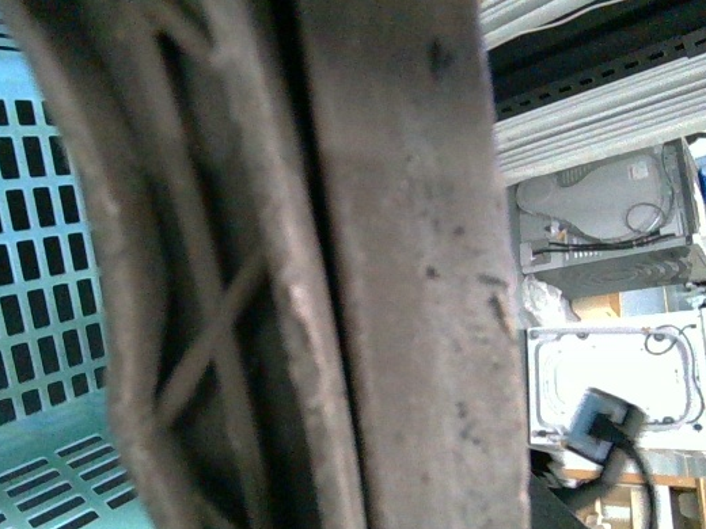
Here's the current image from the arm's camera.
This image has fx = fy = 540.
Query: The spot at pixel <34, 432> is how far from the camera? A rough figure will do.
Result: 30 cm
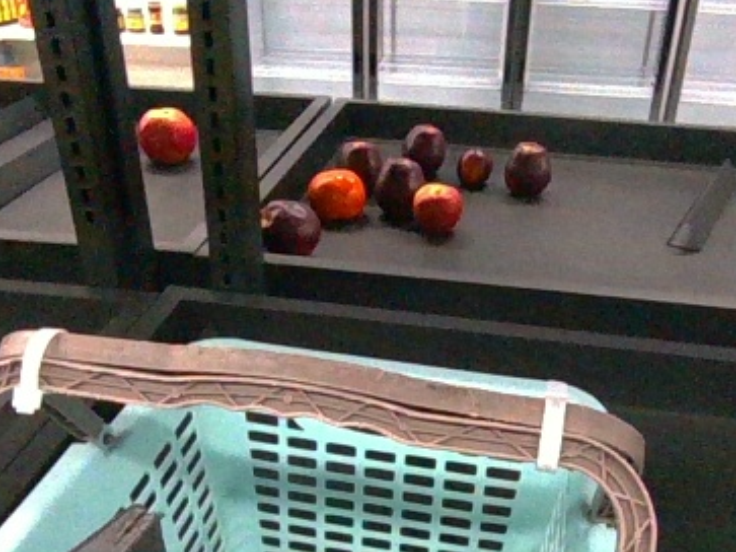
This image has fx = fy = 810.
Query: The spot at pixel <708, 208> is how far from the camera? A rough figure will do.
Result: 128 cm
